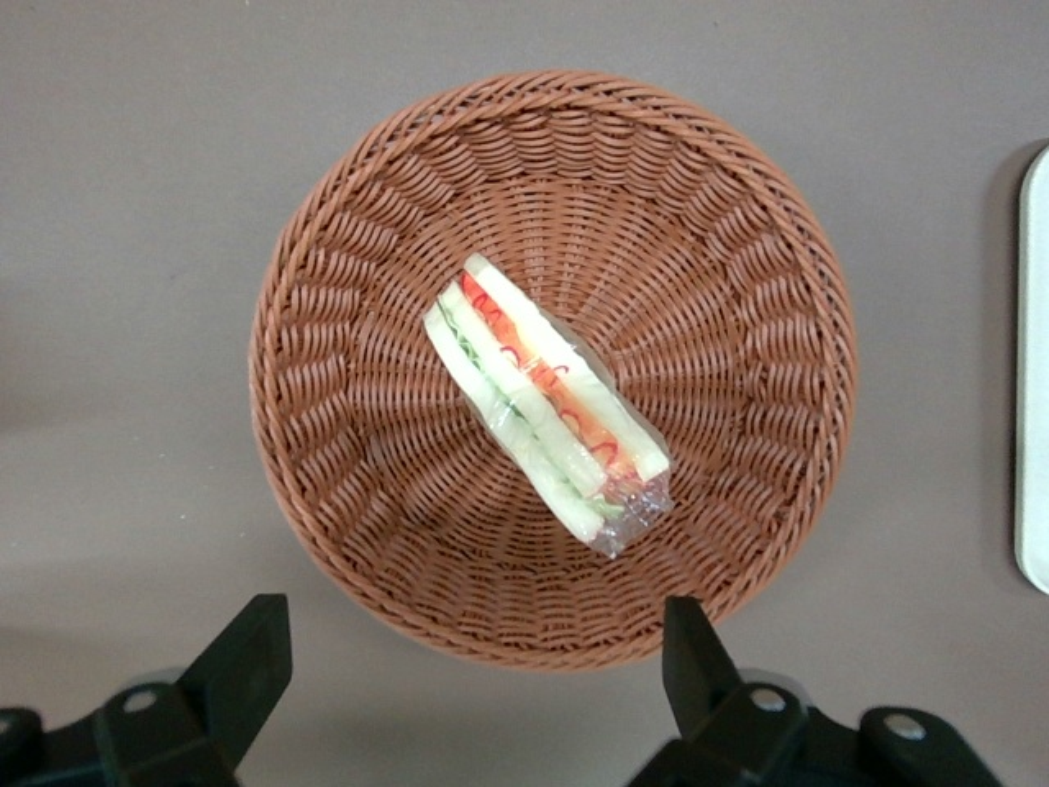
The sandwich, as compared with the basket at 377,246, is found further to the right in the image.
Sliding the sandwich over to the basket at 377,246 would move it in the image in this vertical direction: up.
